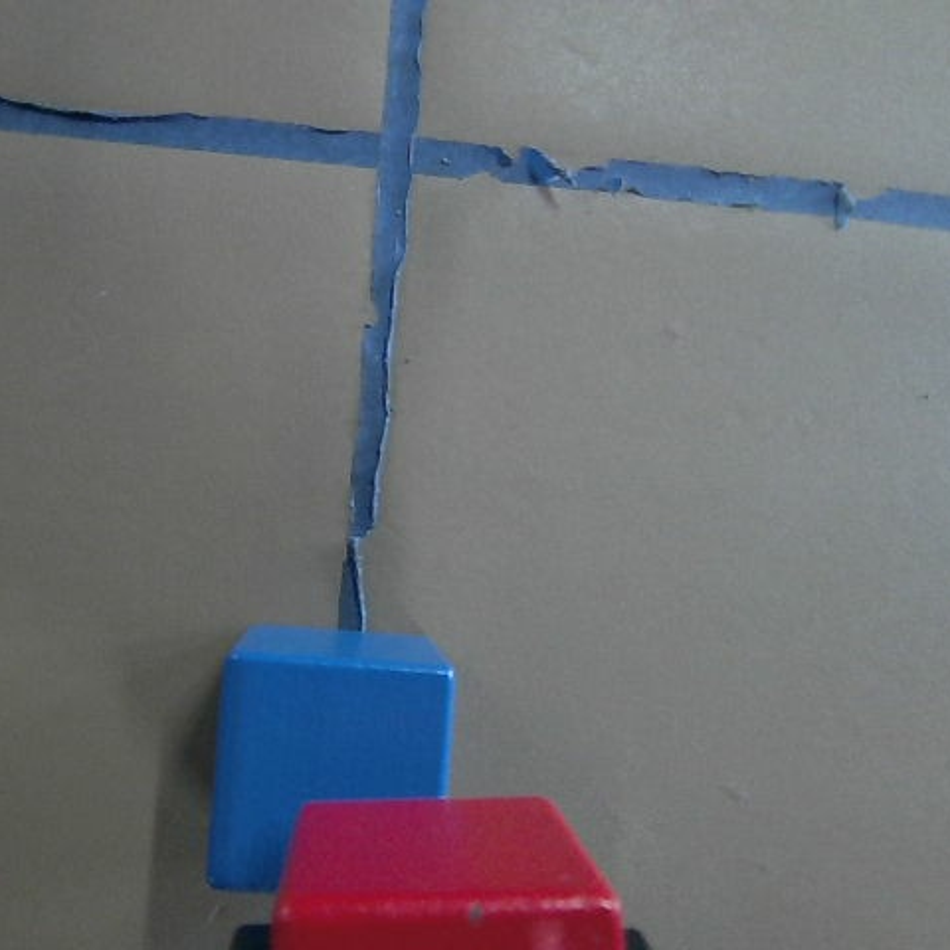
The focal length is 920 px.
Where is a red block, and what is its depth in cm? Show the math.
Location: (448, 871)
Edges: (285, 872), (600, 872)
Apparent span = 600 - 285 = 315 px
Real span ≈ 4.8 cm
Depth = focal length * real span / apparent span = 920 * 4.8 / 315 = 14.0 cm
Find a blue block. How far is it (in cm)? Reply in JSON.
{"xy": [331, 760], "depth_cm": 19.9}
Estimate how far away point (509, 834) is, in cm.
15.6
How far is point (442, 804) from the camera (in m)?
0.170
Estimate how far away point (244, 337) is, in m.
0.247
